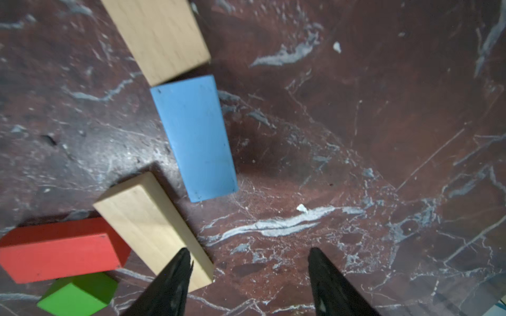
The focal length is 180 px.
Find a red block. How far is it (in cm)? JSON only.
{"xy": [48, 251], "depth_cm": 10.4}
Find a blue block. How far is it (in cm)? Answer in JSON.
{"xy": [187, 101], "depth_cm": 8.2}
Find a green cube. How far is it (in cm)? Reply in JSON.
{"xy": [78, 295], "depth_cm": 12.0}
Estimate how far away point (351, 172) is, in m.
0.130
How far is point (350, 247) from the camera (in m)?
0.163
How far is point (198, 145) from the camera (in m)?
0.091
